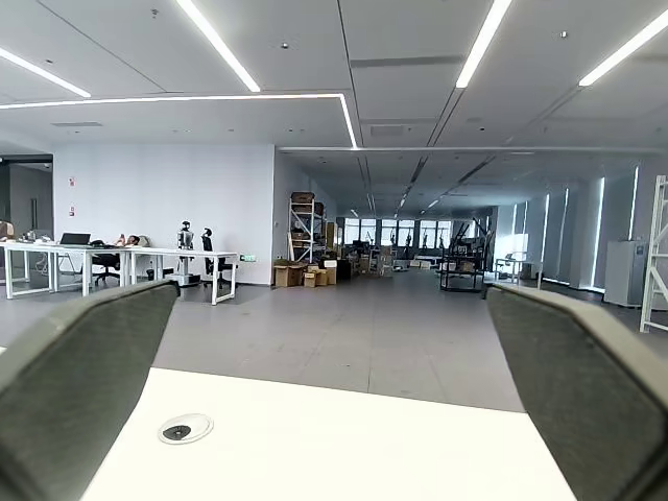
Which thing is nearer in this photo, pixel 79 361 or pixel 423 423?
pixel 79 361

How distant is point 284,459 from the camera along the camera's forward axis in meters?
0.321

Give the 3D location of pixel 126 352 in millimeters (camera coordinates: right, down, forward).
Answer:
(-48, 19, 73)

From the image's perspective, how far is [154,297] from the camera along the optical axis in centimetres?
8.5

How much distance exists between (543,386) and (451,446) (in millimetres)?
338

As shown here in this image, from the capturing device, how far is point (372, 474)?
1.008 feet

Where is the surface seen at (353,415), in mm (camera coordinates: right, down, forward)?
(26, 185, 397)

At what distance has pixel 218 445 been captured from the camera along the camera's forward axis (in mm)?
338

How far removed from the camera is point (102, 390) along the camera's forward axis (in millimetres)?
65

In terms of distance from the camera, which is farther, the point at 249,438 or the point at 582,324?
the point at 249,438

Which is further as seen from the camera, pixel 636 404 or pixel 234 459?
pixel 234 459

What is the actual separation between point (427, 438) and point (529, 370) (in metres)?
0.337

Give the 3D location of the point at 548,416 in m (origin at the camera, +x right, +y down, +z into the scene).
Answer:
(0.047, 0.033, 0.069)

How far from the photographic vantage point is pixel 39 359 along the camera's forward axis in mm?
50

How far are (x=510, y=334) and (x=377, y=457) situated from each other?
0.306 metres

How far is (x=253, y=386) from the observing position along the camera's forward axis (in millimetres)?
458

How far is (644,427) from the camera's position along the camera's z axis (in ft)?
0.148

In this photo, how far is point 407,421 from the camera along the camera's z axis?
1.282 ft

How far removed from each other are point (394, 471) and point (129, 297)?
0.324 meters

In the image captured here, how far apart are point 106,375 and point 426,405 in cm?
42.4

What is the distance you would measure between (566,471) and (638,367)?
3.1 centimetres
